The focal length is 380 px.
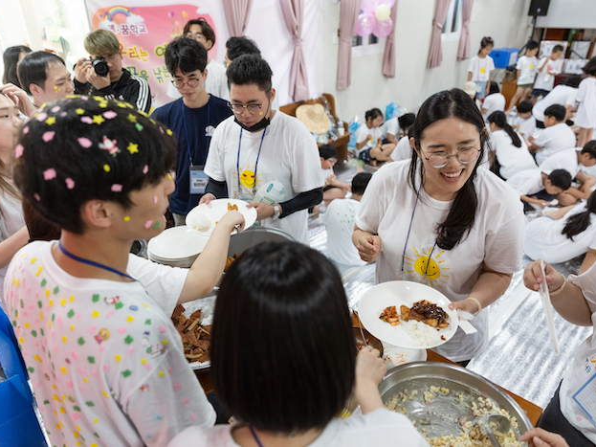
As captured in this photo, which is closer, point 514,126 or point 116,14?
point 116,14

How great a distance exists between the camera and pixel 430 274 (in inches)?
61.8

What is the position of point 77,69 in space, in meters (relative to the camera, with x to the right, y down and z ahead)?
(-1.77, -1.23, 3.00)

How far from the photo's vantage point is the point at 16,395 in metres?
1.71

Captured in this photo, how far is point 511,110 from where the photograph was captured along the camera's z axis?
963cm

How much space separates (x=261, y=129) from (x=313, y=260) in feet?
5.07

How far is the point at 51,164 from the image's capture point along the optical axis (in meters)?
0.67

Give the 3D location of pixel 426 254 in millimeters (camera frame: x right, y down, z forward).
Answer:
(518, 124, 1540)

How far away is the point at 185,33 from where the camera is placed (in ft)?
11.3

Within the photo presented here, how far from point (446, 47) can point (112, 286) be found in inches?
376

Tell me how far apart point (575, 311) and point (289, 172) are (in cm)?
142

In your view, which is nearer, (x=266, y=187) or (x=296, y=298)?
(x=296, y=298)

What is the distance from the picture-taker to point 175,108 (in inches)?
101

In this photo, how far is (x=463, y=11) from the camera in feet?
27.3

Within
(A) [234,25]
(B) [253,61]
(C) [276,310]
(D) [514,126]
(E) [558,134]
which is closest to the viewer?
(C) [276,310]

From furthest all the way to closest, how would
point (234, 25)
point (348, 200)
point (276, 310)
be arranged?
point (234, 25) → point (348, 200) → point (276, 310)

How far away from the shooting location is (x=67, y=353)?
0.74 m

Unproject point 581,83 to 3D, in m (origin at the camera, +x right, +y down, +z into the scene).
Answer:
(4.69, -2.32, 6.35)

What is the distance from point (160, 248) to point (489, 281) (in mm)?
1442

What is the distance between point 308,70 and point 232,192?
4104 mm

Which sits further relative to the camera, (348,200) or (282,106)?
(282,106)

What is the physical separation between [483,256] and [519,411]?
565 mm

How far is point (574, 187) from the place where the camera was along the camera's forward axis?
182 inches
